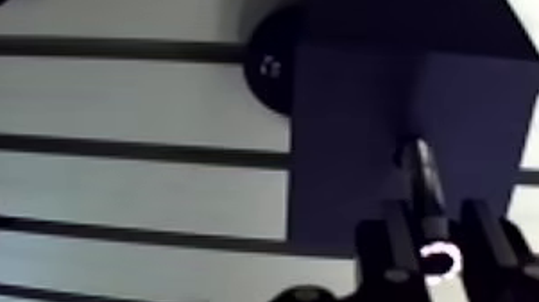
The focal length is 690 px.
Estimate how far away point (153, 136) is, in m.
0.296
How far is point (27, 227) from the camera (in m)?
0.334
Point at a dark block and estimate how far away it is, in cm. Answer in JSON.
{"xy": [419, 63], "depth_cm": 19.7}
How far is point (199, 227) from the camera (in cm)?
32.5
